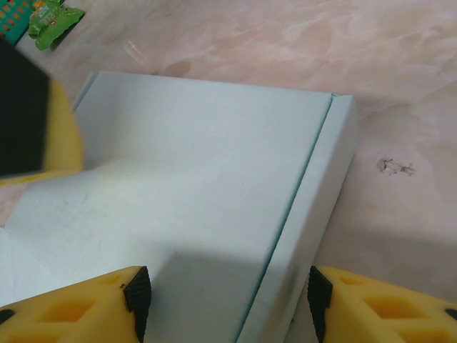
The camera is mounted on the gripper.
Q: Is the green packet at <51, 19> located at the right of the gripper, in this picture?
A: No.
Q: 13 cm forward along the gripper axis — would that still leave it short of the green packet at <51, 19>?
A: Yes.
